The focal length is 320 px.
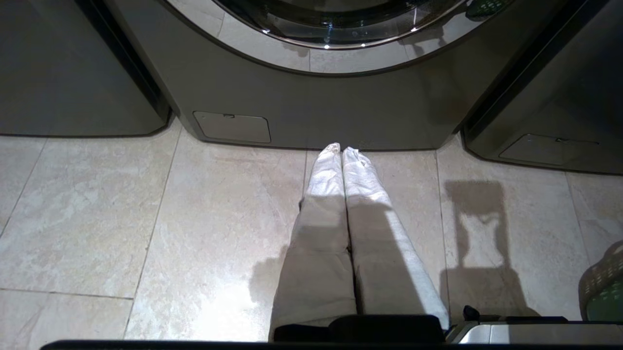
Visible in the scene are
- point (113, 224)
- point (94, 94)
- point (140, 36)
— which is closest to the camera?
point (140, 36)

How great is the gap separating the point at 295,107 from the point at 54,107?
0.53 meters

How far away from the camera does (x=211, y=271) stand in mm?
713

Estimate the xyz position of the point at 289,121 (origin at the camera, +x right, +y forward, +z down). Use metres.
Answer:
(-0.047, 0.701, -0.124)

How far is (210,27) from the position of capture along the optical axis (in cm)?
46.5

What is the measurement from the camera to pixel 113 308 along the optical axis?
26.85 inches

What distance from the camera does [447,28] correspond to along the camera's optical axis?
1.514ft

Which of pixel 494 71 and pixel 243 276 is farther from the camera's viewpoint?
pixel 243 276

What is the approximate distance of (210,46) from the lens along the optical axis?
0.51 m

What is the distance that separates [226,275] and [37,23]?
0.56 metres

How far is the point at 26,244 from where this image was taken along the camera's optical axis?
733mm

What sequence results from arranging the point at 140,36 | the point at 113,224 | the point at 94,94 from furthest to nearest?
the point at 113,224 → the point at 94,94 → the point at 140,36

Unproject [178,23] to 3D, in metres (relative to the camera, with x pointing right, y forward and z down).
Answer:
(-0.196, 0.470, -0.229)

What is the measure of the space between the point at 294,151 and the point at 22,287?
26.67 inches

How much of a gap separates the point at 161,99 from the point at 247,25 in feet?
1.40

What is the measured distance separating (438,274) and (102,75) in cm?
80.8

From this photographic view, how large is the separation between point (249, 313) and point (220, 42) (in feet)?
1.74

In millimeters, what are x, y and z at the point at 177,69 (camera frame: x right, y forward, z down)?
(-239, 572, -195)

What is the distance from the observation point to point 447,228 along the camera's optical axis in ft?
2.47

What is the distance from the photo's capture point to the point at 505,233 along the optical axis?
2.462ft

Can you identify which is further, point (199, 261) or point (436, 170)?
point (436, 170)

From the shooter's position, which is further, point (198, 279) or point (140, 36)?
point (198, 279)

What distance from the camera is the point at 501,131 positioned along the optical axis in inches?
27.96
